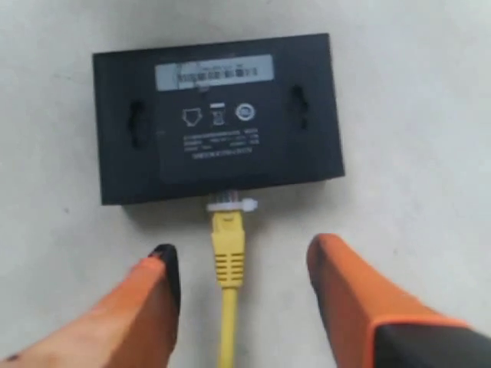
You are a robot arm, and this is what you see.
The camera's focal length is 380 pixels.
The straight-line distance between the gripper tips and the black network box near (203, 119) is 5 centimeters.
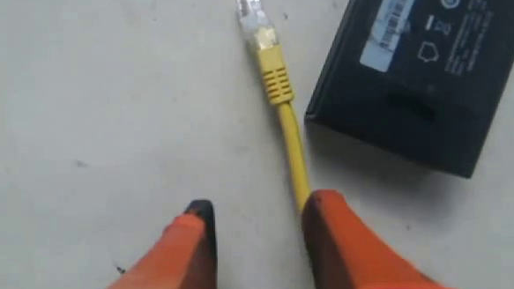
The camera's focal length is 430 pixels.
The straight-line distance between the gripper tips and the black network box near (428, 40) is 8 centimeters.
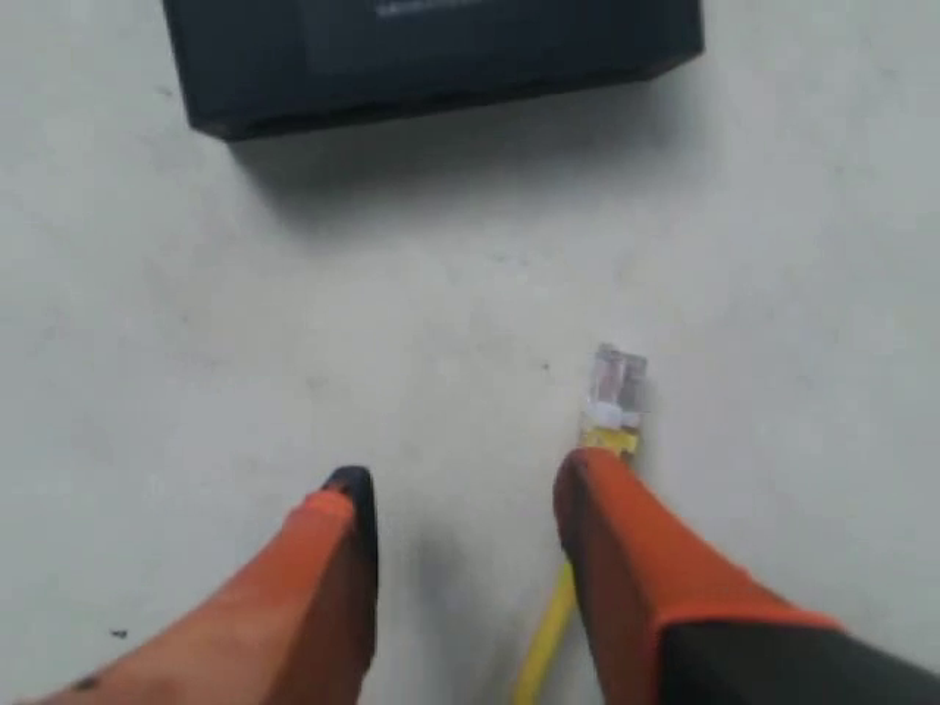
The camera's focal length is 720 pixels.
The straight-line distance between the gripper tips and the black network box near (269, 66) is 8 centimeters.
